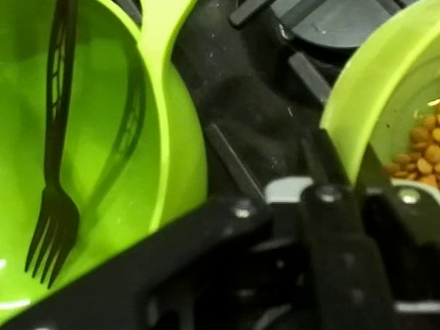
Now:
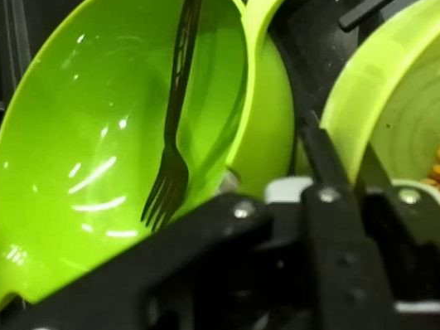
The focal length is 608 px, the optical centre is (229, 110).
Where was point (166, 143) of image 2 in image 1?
[46, 183]
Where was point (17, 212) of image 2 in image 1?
out of view
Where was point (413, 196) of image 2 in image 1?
on the gripper
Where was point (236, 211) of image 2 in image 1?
on the gripper
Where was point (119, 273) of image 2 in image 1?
on the gripper
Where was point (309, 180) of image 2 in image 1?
on the gripper
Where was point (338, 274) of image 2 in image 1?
on the gripper
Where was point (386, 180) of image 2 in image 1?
on the gripper
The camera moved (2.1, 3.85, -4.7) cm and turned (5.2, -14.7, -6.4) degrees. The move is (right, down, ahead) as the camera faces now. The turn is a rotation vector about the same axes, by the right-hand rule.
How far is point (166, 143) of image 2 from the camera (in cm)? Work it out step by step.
In image 1: (46, 183)
Lens distortion: small
With the camera's turn undone = (46, 183) rotated by (-5.2, 14.7, 6.4) degrees = (196, 224)
Parallax in y = 224 - 143 = 81 px
Pixels from centre = 224 - 110 = 114 px
Depth = (focal length * move down - pixels from centre * move ahead) / parallax = (608 * 3.85 - 114 * (-4.7)) / 81 = (2340.8 - (-535.8)) / 81 = 2876.6 / 81 = 35.5 cm
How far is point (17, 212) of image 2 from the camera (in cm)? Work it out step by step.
In image 1: out of view, so can't triangulate
Estimated depth ≈ 34.3 cm
